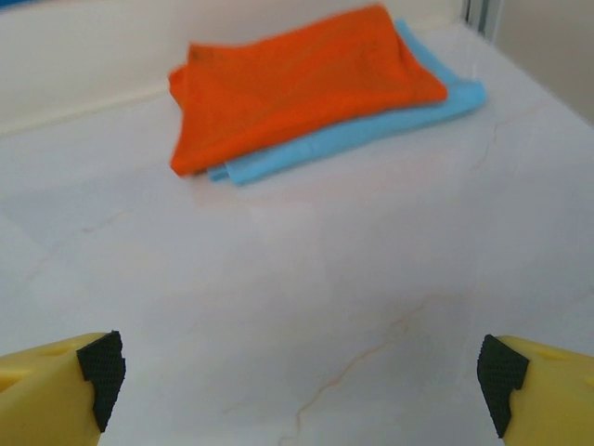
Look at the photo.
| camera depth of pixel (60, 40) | 45.3 cm |
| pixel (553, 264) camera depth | 22.4 cm |
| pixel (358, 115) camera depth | 30.4 cm |
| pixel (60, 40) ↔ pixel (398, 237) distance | 47.9 cm |
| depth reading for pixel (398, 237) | 25.9 cm |
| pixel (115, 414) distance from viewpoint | 21.4 cm |
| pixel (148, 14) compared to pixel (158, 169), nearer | pixel (158, 169) |
